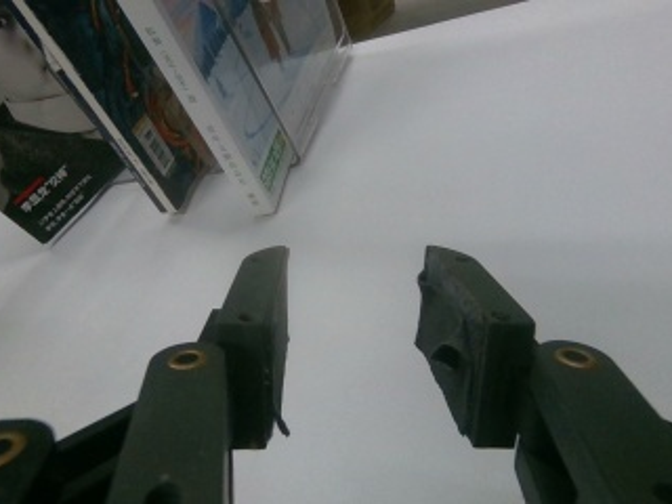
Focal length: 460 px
point (x=82, y=418)/point (x=570, y=387) farther from lens = point (x=82, y=418)
distance the books at (x=227, y=95) to point (x=82, y=418) = 19.2 cm
Distance (point (x=112, y=133), point (x=337, y=47)) = 19.6 cm
point (x=347, y=465) distance from point (x=259, y=267) = 11.8 cm
